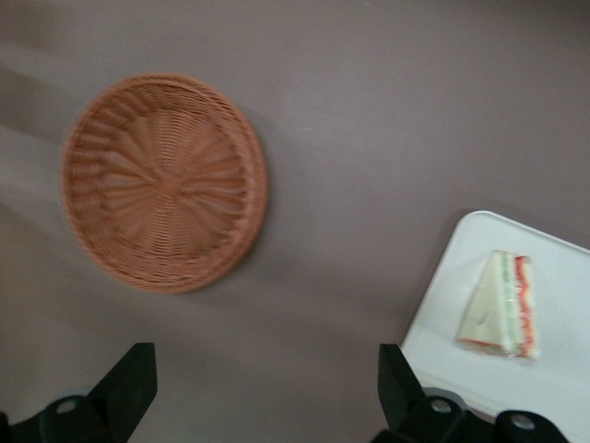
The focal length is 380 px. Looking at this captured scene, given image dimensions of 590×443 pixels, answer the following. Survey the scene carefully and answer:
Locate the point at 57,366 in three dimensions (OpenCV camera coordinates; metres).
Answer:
(-0.386, 0.235, 0.614)

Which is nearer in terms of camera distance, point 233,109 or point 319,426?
point 233,109

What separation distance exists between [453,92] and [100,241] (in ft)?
1.756

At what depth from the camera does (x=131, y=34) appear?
0.553 meters

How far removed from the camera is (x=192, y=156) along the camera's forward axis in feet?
1.783

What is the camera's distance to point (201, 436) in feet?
1.957

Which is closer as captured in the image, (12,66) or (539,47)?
(539,47)

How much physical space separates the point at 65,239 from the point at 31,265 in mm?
73

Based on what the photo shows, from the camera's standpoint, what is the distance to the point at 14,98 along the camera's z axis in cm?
58.1

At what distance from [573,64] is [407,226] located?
29.8 centimetres

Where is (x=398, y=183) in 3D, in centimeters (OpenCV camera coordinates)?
(14.4, -5.2, 52.9)

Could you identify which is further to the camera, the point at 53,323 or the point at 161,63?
the point at 53,323

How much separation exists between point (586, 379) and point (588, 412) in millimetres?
47

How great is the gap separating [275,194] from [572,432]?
0.542 meters

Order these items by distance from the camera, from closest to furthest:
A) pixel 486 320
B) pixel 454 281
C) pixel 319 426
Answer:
pixel 486 320 < pixel 454 281 < pixel 319 426

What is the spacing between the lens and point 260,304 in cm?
56.6

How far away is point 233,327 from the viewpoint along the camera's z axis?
0.575 meters

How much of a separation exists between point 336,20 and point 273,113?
0.151 m

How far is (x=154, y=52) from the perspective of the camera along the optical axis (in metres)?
0.551

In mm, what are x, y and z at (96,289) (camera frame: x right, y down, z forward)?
(-311, 107, 594)

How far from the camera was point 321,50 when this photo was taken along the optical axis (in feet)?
1.723

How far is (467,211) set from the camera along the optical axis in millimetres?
522

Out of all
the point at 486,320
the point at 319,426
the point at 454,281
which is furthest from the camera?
the point at 319,426
